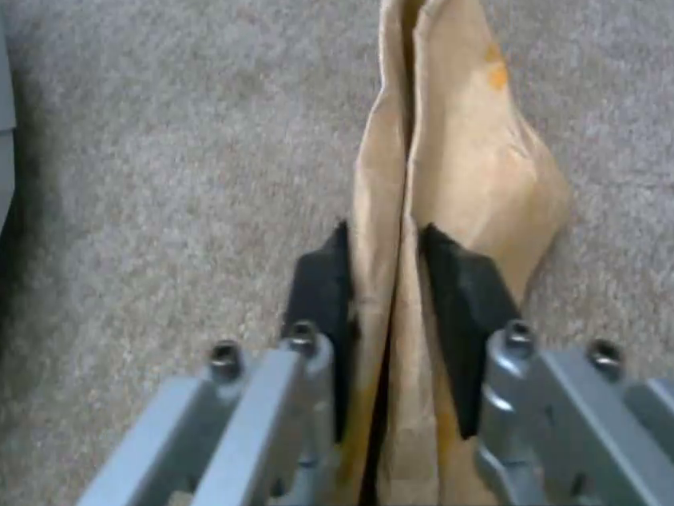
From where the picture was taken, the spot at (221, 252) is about 0.20 meters away.
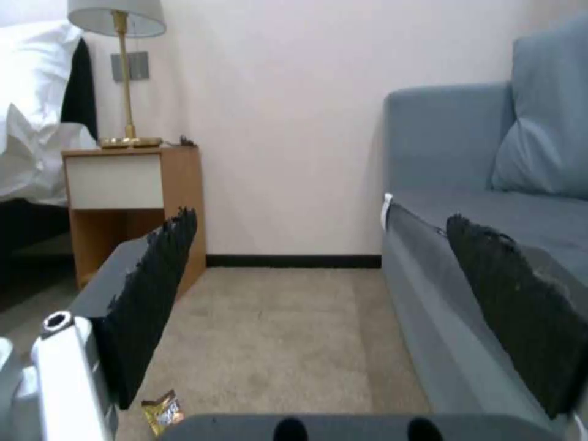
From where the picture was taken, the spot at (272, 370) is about 0.80 meters away.
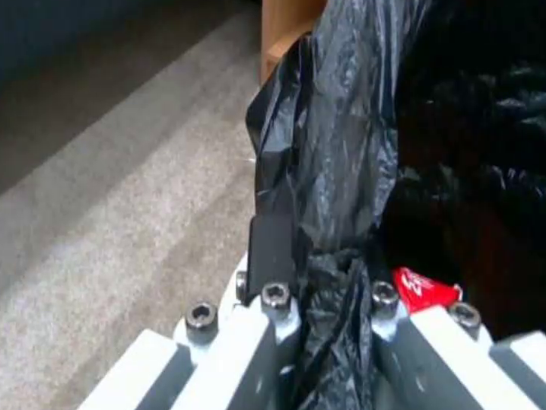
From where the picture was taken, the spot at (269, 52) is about 0.77 meters away.
